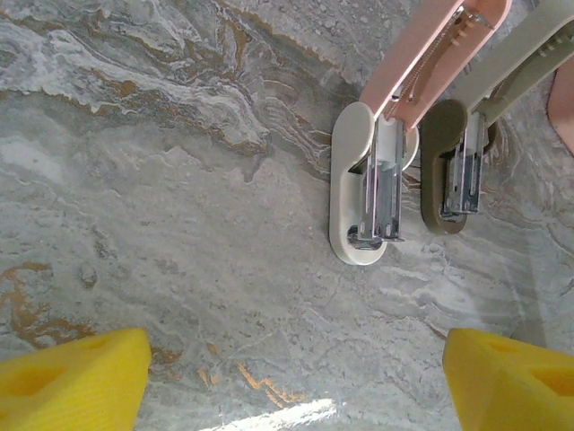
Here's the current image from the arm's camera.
Q: Find the depth of the worktop at [179, 224]. Round it.
A: approx. 12 cm
Q: Roughly how far is the point at [100, 160] from the worktop at [179, 224] in the actual scene? Round it.
A: approx. 3 cm
Q: For the point at [260, 66] and the point at [130, 102], which is farther from the camera?
A: the point at [260, 66]
Q: How far apart are the point at [260, 66] and the point at [168, 55] in real space, point to point? Round it.
A: approx. 4 cm
Q: Which is closer to the camera if you compare the point at [257, 231] and the point at [139, 414]?
A: the point at [139, 414]
Q: the point at [221, 250] further than 7.2 cm from cam
Reply YES or NO.
A: YES
Q: Estimate the distance from the camera to the point at [168, 55]. Round it.
A: approx. 12 cm
Q: How far is the point at [100, 160] from where the picture was taken? Round it.
A: approx. 11 cm
